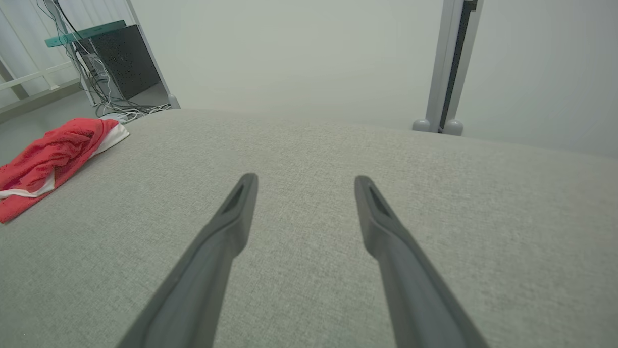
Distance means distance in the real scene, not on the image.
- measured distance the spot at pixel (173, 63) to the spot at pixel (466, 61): 36 in
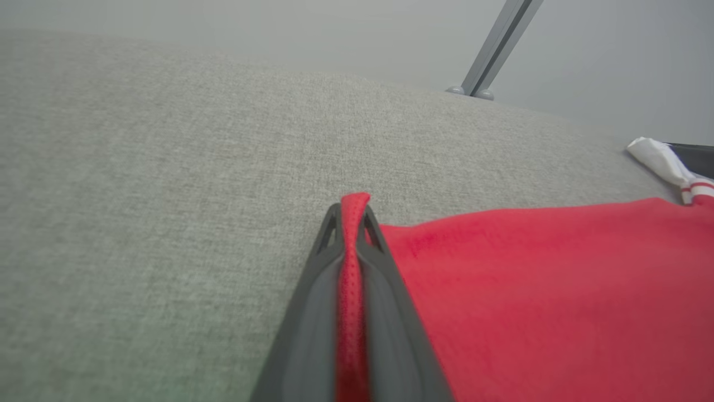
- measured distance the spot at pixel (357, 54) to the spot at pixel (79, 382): 20 in
